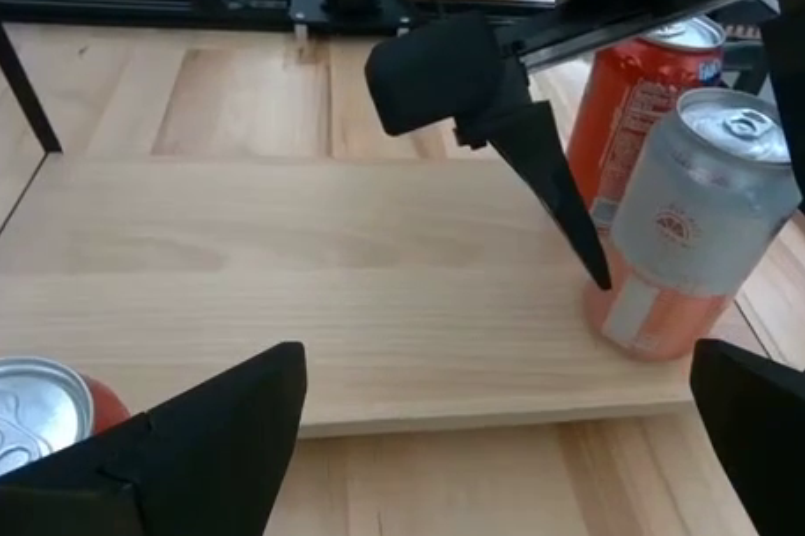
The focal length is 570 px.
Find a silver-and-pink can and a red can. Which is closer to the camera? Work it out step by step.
Silver-and-pink can: pixel (689, 223), depth ~ 23.1 cm
Red can: pixel (624, 92), depth ~ 29.4 cm
Compare the depths: 23.1 < 29.4
Answer: silver-and-pink can
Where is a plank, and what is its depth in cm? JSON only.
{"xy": [298, 277], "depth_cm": 31.1}
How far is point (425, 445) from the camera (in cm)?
29.4
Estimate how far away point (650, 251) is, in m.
0.249
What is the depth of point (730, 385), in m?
0.094
